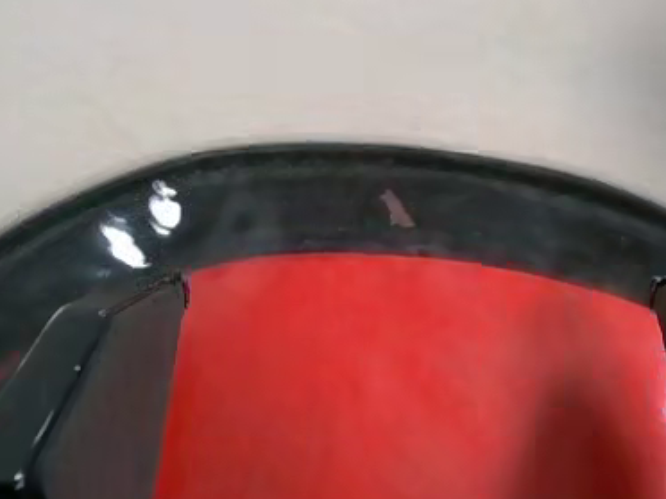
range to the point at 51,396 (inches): 2.6
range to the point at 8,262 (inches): 5.0
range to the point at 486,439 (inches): 4.4
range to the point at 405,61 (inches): 7.4
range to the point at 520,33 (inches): 7.7
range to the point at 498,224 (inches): 5.4
